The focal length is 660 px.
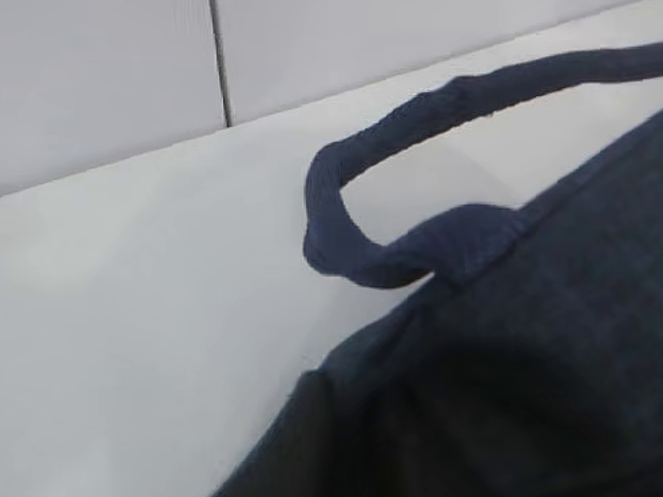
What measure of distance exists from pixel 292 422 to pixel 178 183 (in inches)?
10.98

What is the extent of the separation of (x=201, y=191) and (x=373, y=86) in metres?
0.138

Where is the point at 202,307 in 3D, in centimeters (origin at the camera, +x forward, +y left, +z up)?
(31.2, 6.1, -2.8)

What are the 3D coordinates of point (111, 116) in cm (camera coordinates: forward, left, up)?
(35.8, 11.8, 7.1)

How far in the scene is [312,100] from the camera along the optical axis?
42.3 cm

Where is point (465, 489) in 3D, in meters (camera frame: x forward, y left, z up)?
(0.080, -0.016, -0.029)

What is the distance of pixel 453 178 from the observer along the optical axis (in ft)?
1.252

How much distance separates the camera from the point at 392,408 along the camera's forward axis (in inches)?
3.95

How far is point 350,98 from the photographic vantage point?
1.350 feet

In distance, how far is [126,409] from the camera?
0.918 feet

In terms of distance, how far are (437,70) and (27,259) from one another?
11.08 inches

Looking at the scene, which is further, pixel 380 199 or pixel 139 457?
pixel 380 199

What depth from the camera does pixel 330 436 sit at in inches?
3.73

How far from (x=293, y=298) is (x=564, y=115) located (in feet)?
0.745

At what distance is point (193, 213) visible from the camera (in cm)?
34.6

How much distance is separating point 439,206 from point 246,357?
0.140 meters

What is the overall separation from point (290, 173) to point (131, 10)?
11.4 cm

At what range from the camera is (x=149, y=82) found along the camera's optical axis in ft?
1.152

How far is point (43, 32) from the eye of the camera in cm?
30.2
